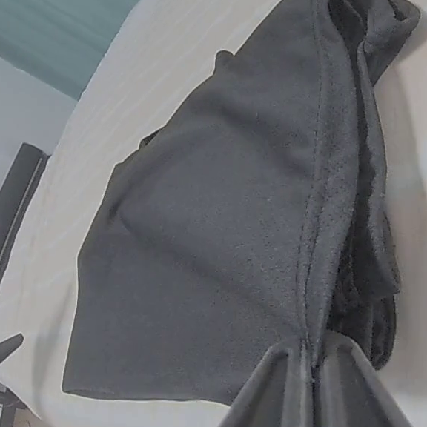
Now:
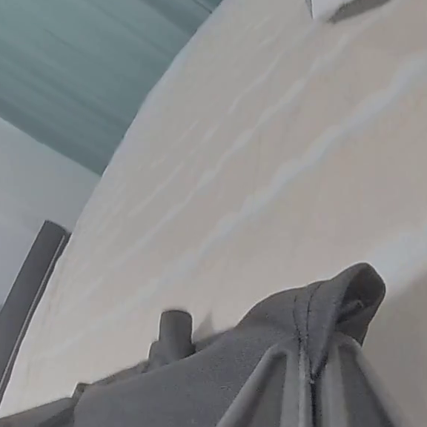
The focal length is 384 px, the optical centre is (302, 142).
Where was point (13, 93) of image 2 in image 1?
out of view
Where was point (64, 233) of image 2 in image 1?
[42, 155]
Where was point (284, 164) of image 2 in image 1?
out of view
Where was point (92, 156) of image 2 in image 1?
[67, 80]
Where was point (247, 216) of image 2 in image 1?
[257, 17]
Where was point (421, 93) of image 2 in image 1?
out of view
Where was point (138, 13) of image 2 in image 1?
out of view
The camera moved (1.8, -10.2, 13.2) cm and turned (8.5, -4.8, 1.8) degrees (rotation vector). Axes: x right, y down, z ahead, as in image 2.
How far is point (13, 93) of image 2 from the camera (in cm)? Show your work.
In image 1: out of view, so can't triangulate
Estimated depth ≈ 205.2 cm
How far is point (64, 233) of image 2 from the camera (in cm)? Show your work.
In image 1: (42, 155)
Lens distortion: too large to triangulate
Estimated depth ≈ 223.2 cm
